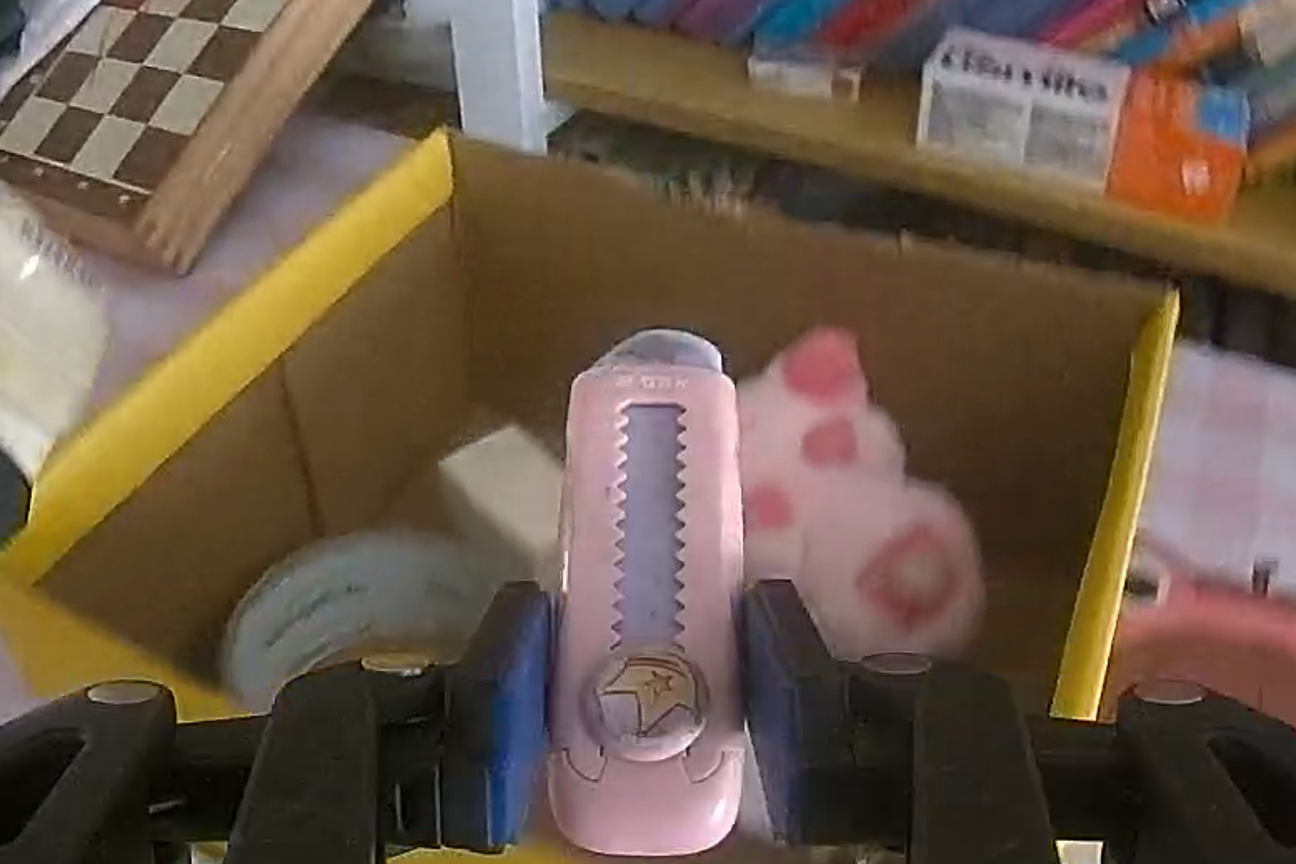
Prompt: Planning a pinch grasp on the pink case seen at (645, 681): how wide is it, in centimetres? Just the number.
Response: 2.1

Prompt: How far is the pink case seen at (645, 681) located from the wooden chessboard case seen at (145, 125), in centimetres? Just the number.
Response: 47.5

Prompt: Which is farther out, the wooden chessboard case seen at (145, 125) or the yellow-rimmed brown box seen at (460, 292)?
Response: wooden chessboard case

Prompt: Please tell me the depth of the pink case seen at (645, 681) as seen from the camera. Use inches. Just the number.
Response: 5.4

